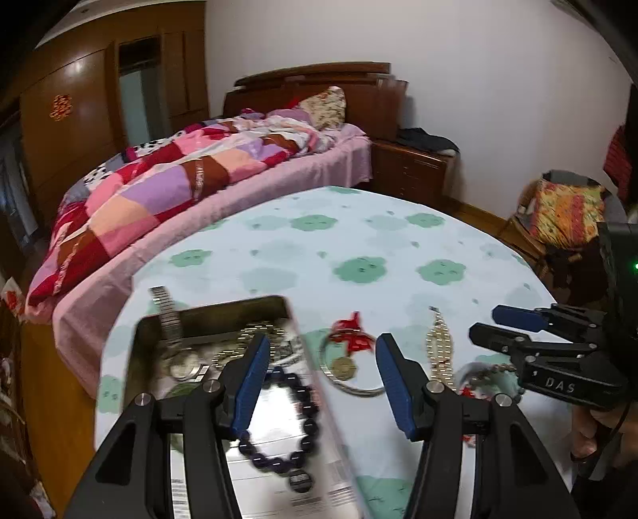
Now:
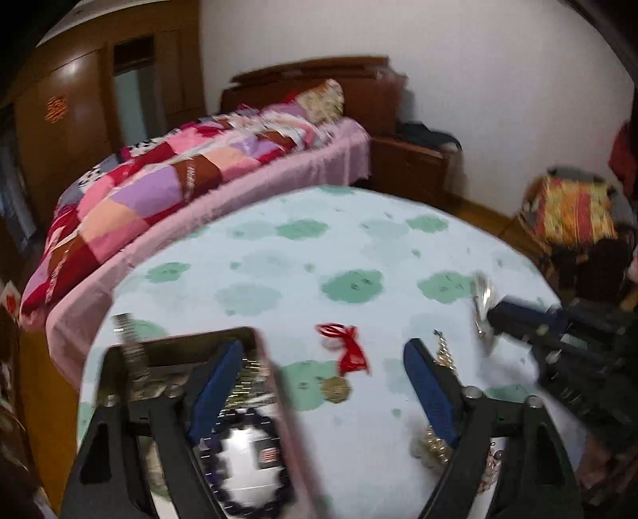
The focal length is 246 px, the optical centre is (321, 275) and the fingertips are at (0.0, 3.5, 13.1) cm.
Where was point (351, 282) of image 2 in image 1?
[358, 266]
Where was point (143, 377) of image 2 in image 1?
[175, 344]
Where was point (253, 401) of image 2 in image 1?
[278, 363]
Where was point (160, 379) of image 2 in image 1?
[191, 348]
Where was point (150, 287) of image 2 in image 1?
[175, 270]
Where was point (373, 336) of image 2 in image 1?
[379, 310]
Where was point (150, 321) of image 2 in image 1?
[177, 300]
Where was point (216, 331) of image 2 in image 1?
[247, 300]
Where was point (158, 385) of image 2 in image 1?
[189, 353]
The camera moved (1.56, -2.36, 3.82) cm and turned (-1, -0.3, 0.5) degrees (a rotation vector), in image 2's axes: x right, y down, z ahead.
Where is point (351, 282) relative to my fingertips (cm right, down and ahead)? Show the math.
Match in image 1: (358, 266)
Lens distortion: small
Corrected for the turn = (358, 266) rotated by (1, 0.3, -0.5) degrees = (359, 261)
Parallax in y = 261 - 282 = -21 px
Pixels from centre = 261 - 275 = -14 px
Depth = (focal length × move down - pixels from centre × move ahead) / parallax = (246 × (-2.36) - (-14) × 3.82) / (-21) = (-580.56 - (-53.48)) / (-21) = -527.08 / (-21) = 25.1 cm
Right of the camera = (x - centre x) × depth / focal length = (351 - 321) × 25.1 / 246 = 3.1 cm
Down from the camera = (y - centre y) × depth / focal length = (282 - 275) × 25.1 / 246 = 0.7 cm
From the fingertips = (right, down, depth) - fingertips = (3.1, 0.7, 25.1) - (0.0, 3.5, 13.1) = (3.1, -2.8, 12.0) cm
Would the fingertips close on that exact spot? no
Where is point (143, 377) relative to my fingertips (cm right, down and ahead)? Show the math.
Match in image 1: (175, 344)
Lens distortion: too large to triangulate
Estimated depth ≈ 14.7 cm
Right of the camera ≈ -14.4 cm
Down from the camera ≈ 8.3 cm
From the fingertips = (right, down, depth) - fingertips = (-14.4, 8.3, 14.7) - (0.0, 3.5, 13.1) = (-14.4, 4.8, 1.6) cm
Would the fingertips close on that exact spot? no
